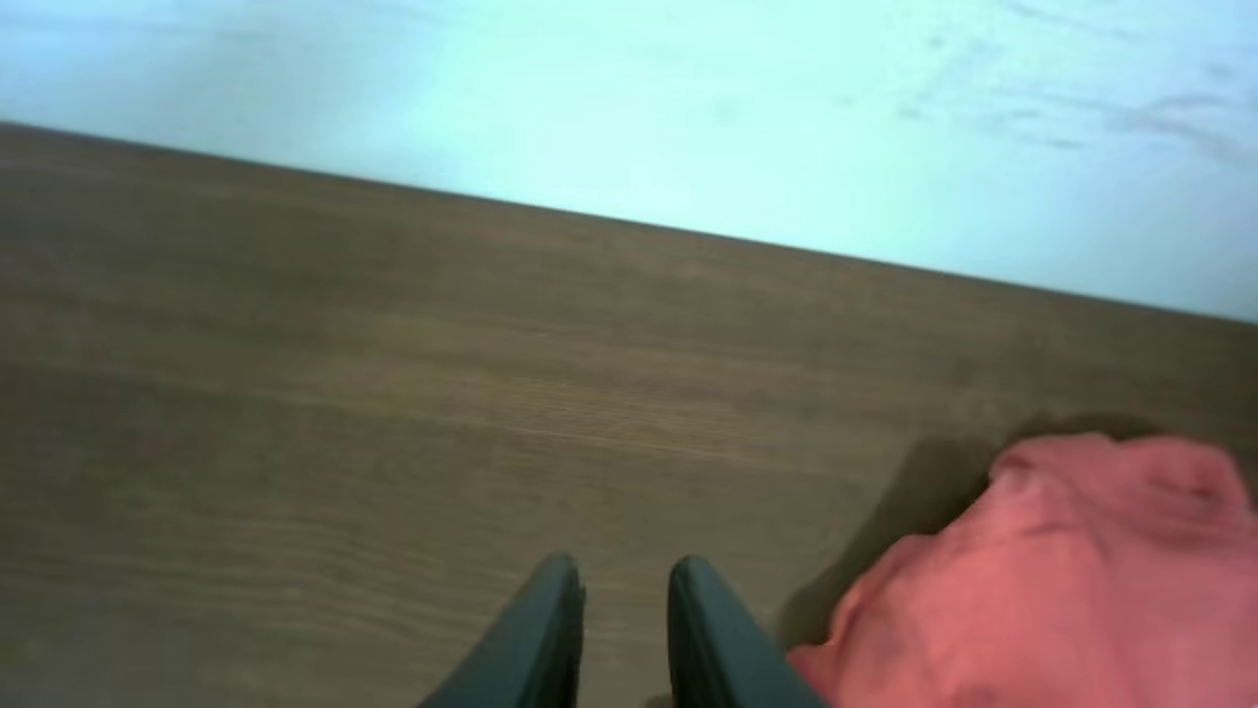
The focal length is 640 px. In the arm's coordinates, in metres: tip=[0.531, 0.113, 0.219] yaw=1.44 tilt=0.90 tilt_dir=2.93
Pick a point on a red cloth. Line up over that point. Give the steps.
Red cloth: pixel (1072, 602)
Spot straight below the gripper: (572, 644)
Gap right in the picture ≈ 0.236 m
Gap up in the picture ≈ 0.020 m
Picture right, in the arm's axes = (cos(yaw), sin(yaw)) = (cos(1.44), sin(1.44)) = (0.130, 0.991)
Picture up, in the arm's axes = (-sin(yaw), cos(yaw)) = (-0.991, 0.130)
Move = gap right × picture right + gap up × picture up = 0.236 × (0.130, 0.991) + 0.020 × (-0.991, 0.130) = (0.011, 0.236) m
Target = tip + move = (0.531, 0.113) + (0.011, 0.236) = (0.542, 0.349) m
Length of the move = √(0.011² + 0.236²) = 0.236 m
Lined up before moving (within 0.02 m)? 0.236 ≥ 0.02, so no
